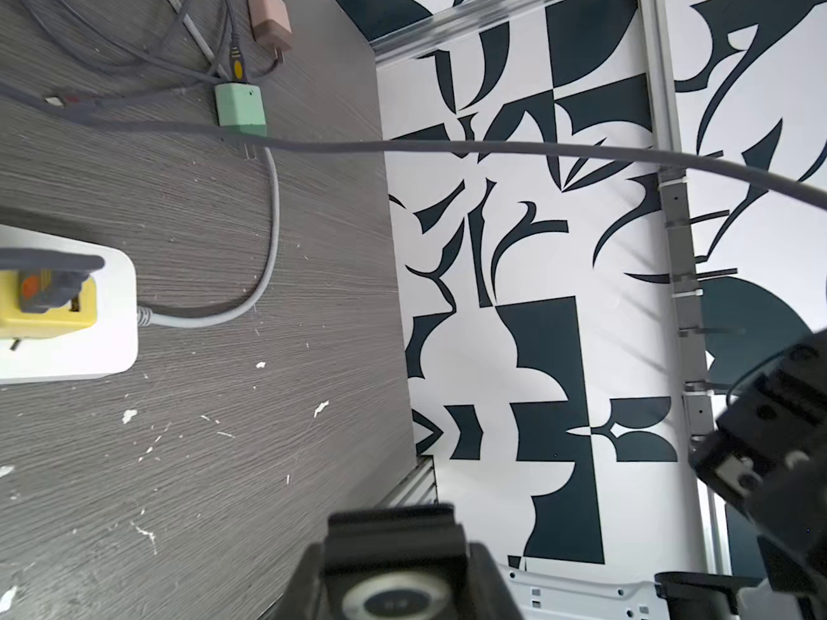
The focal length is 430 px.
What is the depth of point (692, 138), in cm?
64.1
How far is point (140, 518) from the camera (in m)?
0.29
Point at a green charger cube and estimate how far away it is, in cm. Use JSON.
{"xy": [238, 98], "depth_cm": 38.9}
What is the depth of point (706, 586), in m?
0.42
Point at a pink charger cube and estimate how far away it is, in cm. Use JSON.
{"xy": [268, 11], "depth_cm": 44.6}
